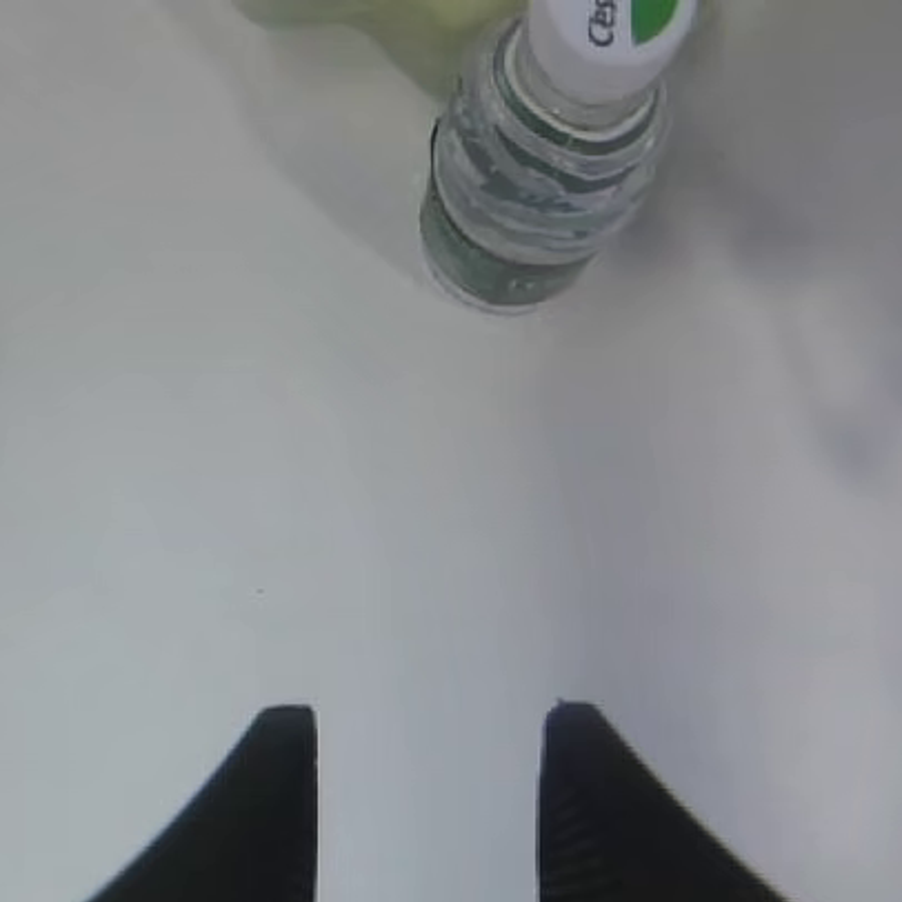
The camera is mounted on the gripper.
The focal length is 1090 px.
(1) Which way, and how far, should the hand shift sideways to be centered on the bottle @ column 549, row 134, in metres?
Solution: right 0.029
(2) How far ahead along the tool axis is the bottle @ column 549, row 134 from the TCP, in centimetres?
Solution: 16.9
